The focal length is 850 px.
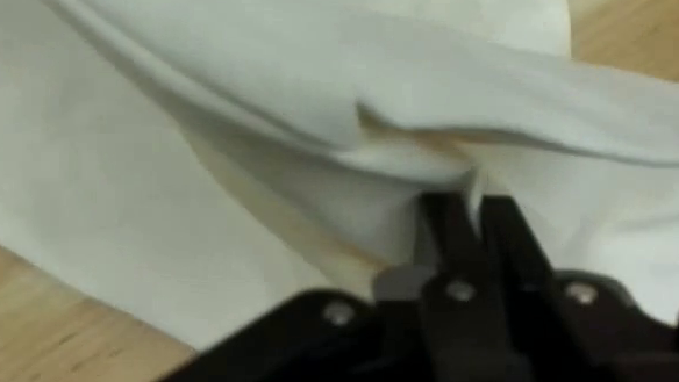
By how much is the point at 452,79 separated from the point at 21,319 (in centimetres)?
22.9

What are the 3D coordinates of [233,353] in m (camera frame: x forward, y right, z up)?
(0.110, -0.014, -0.021)

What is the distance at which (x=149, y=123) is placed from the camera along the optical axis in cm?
32.4

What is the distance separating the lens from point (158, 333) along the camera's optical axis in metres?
0.35

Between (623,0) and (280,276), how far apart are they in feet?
0.65

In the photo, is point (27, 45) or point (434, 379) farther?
point (27, 45)

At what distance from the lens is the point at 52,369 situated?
13.51 inches

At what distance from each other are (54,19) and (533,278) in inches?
8.68

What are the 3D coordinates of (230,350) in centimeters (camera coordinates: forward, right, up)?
(11.0, -1.4, -2.0)

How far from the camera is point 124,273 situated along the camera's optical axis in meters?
0.34

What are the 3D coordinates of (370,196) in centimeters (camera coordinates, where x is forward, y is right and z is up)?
(18.1, 0.6, -0.1)

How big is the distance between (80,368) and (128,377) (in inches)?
0.81

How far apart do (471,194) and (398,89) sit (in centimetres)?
2.5

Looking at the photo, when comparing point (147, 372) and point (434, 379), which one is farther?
point (147, 372)

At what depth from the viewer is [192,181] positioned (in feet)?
1.11

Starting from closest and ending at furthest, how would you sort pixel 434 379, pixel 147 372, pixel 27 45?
pixel 434 379 < pixel 27 45 < pixel 147 372

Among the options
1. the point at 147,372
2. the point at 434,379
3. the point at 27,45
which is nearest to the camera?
the point at 434,379

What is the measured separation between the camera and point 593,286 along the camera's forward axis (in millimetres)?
129

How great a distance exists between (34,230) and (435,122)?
0.676 ft

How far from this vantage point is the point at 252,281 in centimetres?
36.3

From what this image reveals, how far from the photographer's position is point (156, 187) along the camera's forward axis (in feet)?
1.09

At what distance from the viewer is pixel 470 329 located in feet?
0.39
